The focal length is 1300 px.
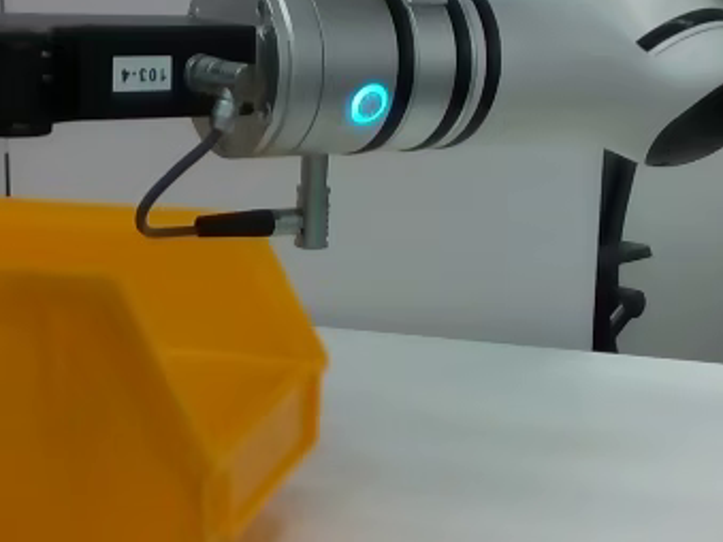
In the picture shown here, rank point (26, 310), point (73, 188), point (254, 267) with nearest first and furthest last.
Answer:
point (26, 310) → point (254, 267) → point (73, 188)

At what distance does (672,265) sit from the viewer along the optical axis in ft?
8.692

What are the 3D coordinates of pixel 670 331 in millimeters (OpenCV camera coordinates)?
(624, 123, 2681)

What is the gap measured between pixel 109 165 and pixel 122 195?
2.2 cm

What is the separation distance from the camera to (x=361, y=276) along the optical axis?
867 mm

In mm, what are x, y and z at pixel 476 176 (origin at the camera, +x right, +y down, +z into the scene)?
(74, -61, 840)

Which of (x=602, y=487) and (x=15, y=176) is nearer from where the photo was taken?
(x=602, y=487)

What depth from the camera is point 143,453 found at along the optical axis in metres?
0.431

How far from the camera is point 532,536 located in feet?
1.732

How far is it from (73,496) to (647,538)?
23.1 centimetres

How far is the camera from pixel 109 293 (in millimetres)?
415

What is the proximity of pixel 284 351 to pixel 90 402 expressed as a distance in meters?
0.130

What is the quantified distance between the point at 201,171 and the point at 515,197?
0.209 meters

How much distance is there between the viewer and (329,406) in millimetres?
686

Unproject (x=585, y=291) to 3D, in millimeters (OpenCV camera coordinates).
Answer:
(143, 13, 844)

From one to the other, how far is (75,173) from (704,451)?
0.465 meters

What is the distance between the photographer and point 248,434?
45.6 cm

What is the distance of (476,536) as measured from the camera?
526 millimetres

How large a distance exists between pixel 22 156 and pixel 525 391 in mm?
395

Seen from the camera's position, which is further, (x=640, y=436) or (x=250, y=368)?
(x=640, y=436)

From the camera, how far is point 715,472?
607 millimetres

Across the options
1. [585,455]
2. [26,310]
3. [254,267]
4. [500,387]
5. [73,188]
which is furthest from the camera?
[73,188]

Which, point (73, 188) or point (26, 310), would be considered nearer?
point (26, 310)
